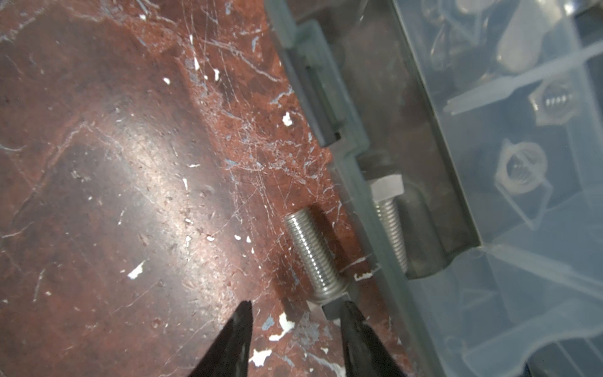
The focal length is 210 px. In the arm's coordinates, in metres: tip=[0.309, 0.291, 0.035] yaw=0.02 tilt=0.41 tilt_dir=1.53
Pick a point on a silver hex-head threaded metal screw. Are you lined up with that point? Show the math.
Silver hex-head threaded metal screw: at (334, 289)
Spot straight below the gripper: (290, 282)
Offset right in the picture: about 0.021 m
Offset up in the picture: about 0.006 m, ignoring height (the point only appears below the landing spot because of the viewpoint)
Picture right, in the arm's axes = (cos(yaw), sin(yaw)) = (cos(0.02), sin(0.02)) = (1.000, 0.020)
Picture up, in the arm's axes = (-sin(yaw), cos(yaw)) = (-0.020, 1.000)
Move = offset right * picture right + offset up * picture up = 0.021 * (1.000, 0.020) + 0.006 * (-0.020, 1.000) = (0.021, 0.006) m
New position = tip + move = (0.309, 0.291) + (0.021, 0.006) = (0.330, 0.297) m
Length of the move = sqrt(0.021^2 + 0.006^2) = 0.022 m
Lined up (within 0.02 m)? 0.022 >= 0.02, so no
